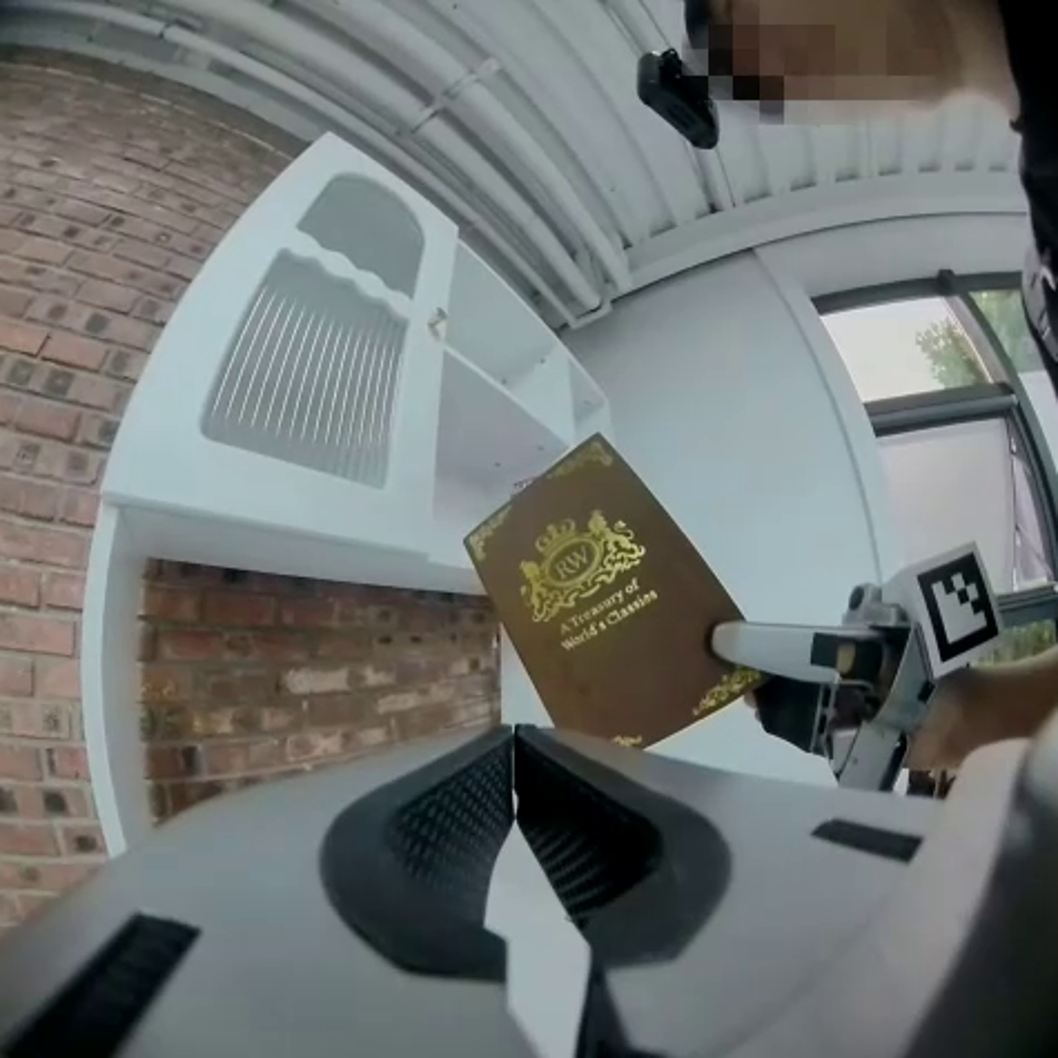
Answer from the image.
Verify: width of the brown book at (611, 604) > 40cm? nope
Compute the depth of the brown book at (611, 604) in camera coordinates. 229mm
